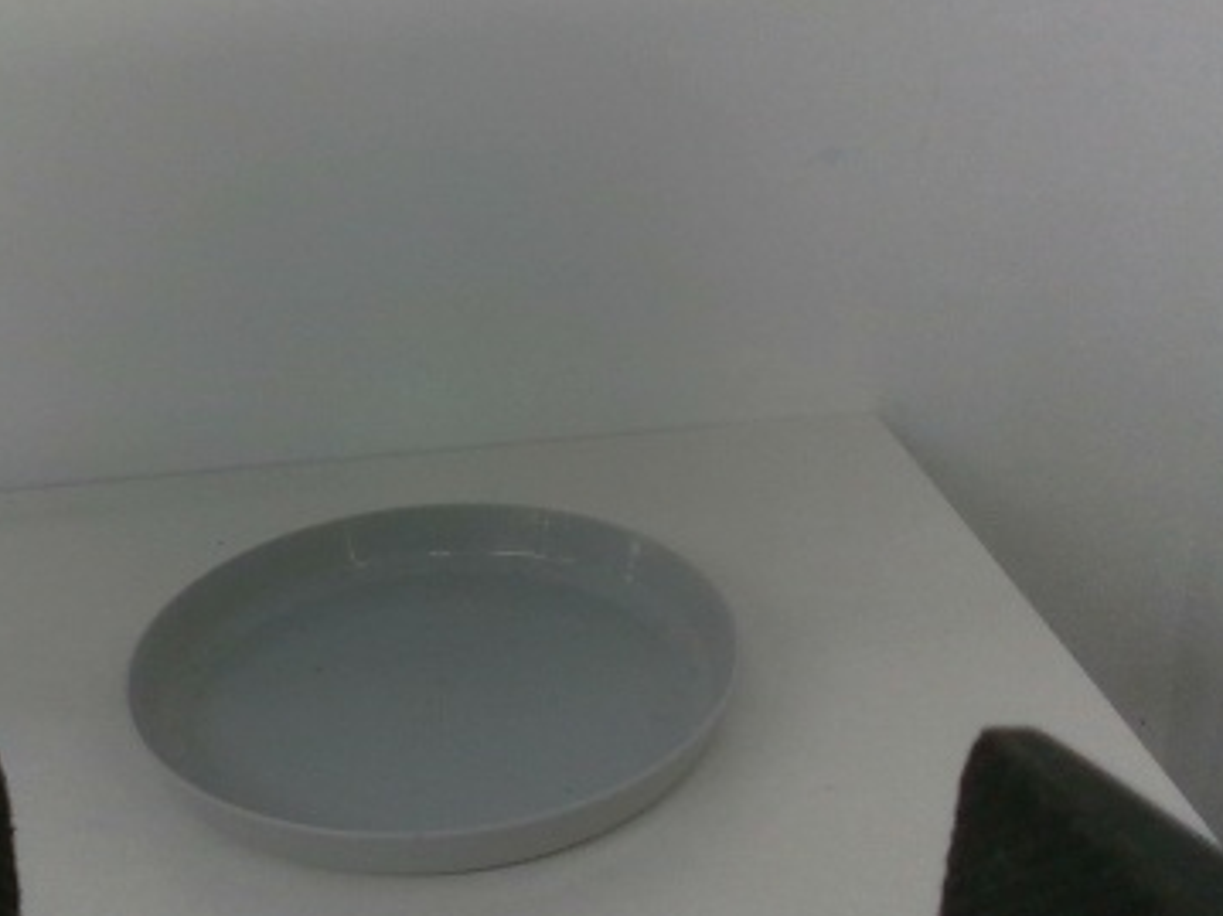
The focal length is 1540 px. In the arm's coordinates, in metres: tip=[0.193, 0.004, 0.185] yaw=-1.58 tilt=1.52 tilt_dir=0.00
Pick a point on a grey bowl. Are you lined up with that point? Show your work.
Grey bowl: at (434, 686)
Spot straight below the gripper: below the image
Gap right in the image ≈ -0.007 m
Gap up in the image ≈ 0.318 m
Image right, in the arm's axes = (cos(yaw), sin(yaw)) = (cos(-1.58), sin(-1.58)) = (-0.009, -1.000)
Image up, in the arm's axes = (-sin(yaw), cos(yaw)) = (1.000, -0.009)
Move = gap right * image right + gap up * image up = -0.007 * (-0.009, -1.000) + 0.318 * (1.000, -0.009) = (0.318, 0.004) m
Target = tip + move = (0.193, 0.004) + (0.318, 0.004) = (0.511, 0.008) m
Distance to move = sqrt(0.318^2 + 0.004^2) = 0.318 m
Lined up (within 0.02 m)? 0.318 >= 0.02, so no
